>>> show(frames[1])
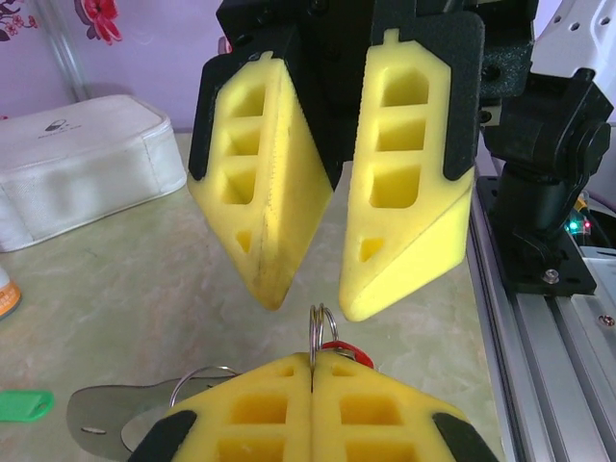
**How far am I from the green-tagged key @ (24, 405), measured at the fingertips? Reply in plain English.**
The Euclidean distance from the gripper fingertips to the green-tagged key @ (24, 405) is 11.1 in.

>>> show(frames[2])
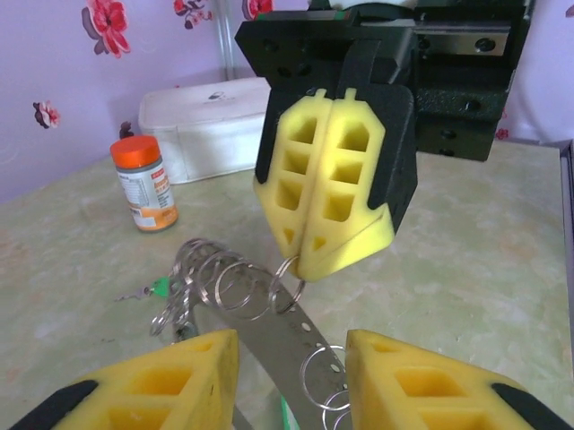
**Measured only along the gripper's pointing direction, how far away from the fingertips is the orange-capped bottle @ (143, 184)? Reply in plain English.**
The orange-capped bottle @ (143, 184) lies ahead of the gripper tips, along the gripper axis, by 11.5 in.

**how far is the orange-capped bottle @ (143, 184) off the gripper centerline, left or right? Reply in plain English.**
The TCP must translate sideways to align with the orange-capped bottle @ (143, 184), by 6.6 in left.

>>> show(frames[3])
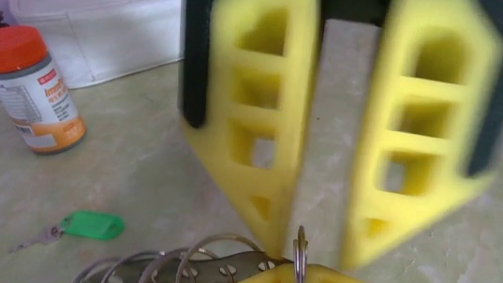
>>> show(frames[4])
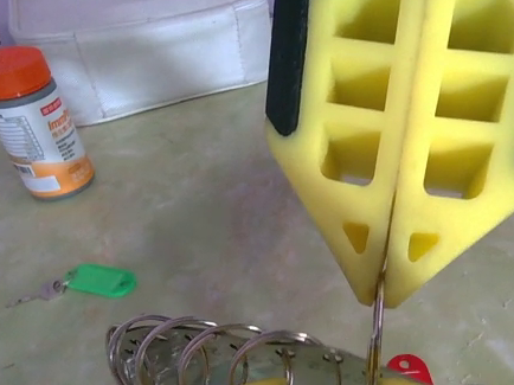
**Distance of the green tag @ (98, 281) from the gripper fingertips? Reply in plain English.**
The green tag @ (98, 281) lies roughly 10.1 in from the fingertips.

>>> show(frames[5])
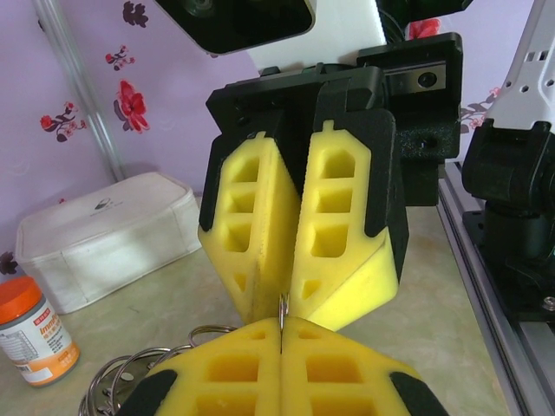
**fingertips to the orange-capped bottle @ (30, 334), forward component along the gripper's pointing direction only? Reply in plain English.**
For the fingertips to be even with the orange-capped bottle @ (30, 334), the arm must advance 6.1 in.

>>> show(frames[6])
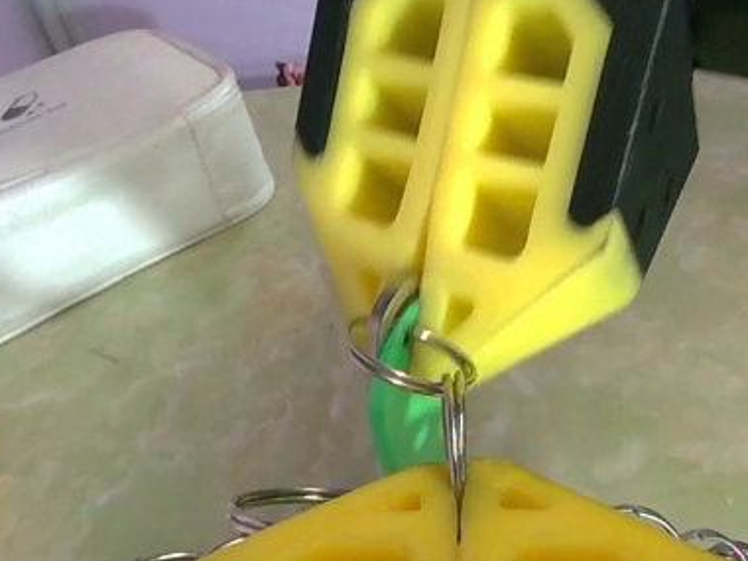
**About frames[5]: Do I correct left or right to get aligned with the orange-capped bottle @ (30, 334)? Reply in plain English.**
To grasp the orange-capped bottle @ (30, 334), the jaws have to slide left.

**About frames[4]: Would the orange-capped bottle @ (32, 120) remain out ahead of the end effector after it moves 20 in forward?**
no

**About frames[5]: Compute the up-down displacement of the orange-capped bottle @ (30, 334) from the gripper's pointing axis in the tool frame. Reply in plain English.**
On the wrist cam picture, the orange-capped bottle @ (30, 334) is away from where the fingers aim, vertically, by 7.8 in down.

